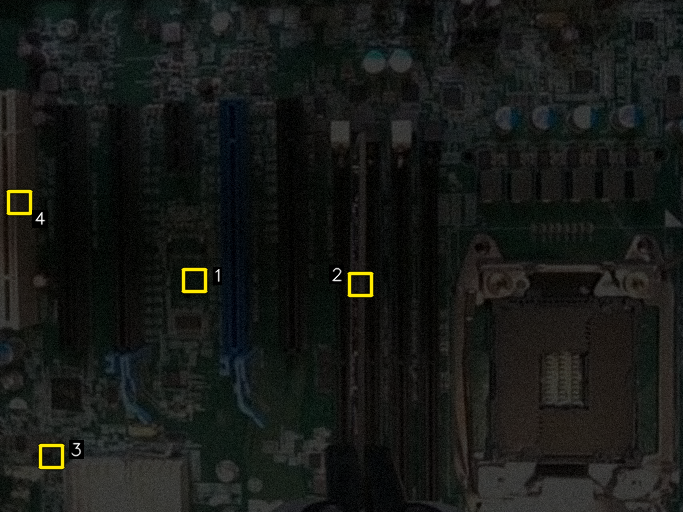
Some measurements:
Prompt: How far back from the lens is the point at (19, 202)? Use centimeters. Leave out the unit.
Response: 22.0

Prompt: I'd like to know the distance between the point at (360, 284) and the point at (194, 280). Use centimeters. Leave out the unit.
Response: 6.2

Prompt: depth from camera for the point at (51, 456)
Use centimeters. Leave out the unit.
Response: 23.7

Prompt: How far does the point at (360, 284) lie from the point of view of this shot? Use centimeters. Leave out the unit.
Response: 22.3

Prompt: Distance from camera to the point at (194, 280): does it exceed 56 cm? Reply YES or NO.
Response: NO

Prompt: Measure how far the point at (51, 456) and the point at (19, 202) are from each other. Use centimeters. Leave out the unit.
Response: 9.8

